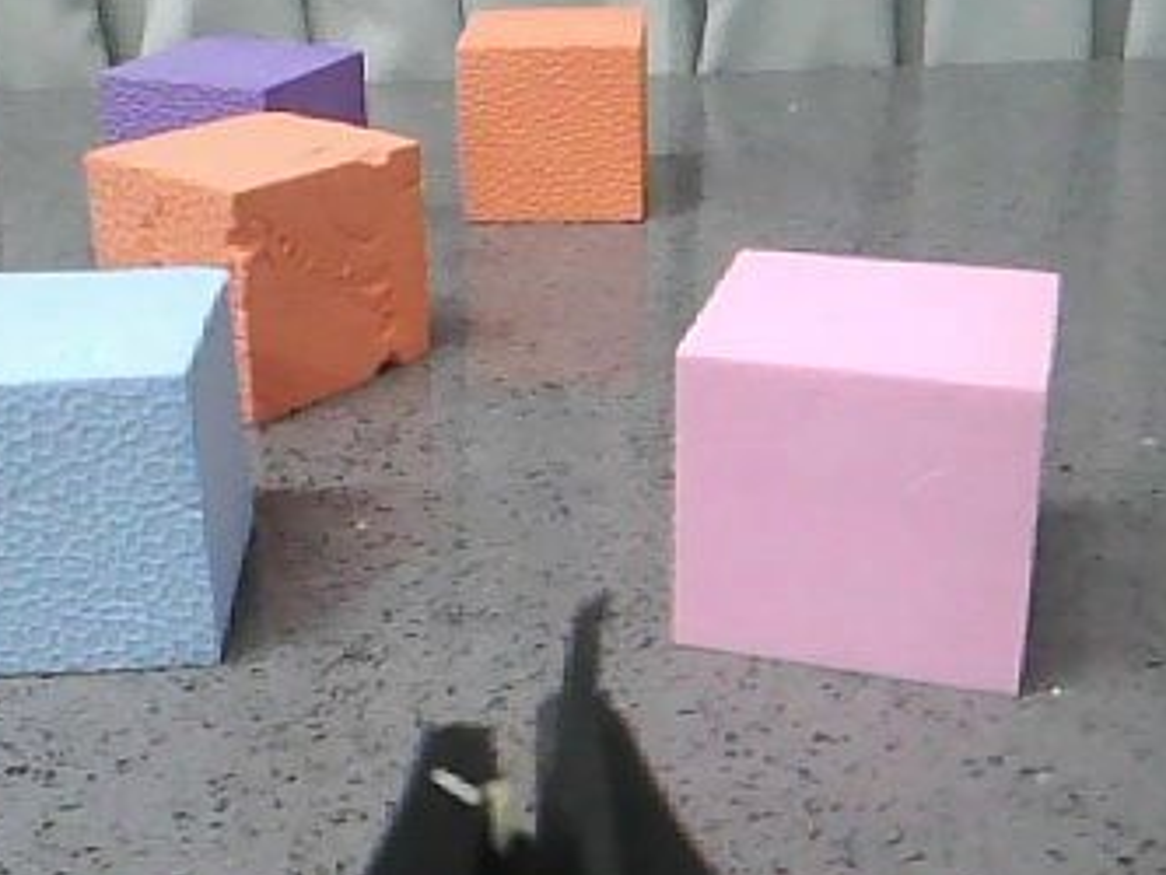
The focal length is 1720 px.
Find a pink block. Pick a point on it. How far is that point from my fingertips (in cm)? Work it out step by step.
Where the fingertips would meet: at (541, 852), depth ≈ 11.7 cm
Pink block: at (863, 400), depth ≈ 29.2 cm
Ahead = object depth − fingertip depth = 29.2 − 11.7 = 17.5 cm
Right of the fingertips ≈ 5.9 cm
Down from the fingertips ≈ -2.8 cm
Straight-line distance = √(ahead² + right² + down²) = √(17.5² + 5.9² + (-2.8)²) = 18.7 cm
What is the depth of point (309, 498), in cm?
38.7
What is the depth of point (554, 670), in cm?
31.7
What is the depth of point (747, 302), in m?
0.321
